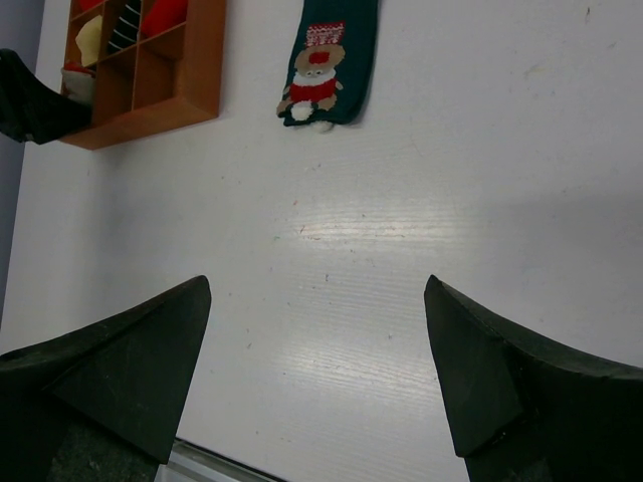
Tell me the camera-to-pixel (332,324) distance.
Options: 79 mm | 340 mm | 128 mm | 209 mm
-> 340 mm
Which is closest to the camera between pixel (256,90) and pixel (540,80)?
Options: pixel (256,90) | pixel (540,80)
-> pixel (540,80)
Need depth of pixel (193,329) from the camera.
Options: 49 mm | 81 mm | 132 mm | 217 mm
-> 132 mm
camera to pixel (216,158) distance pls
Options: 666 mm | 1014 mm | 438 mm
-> 438 mm
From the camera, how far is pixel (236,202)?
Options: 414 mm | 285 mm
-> 414 mm
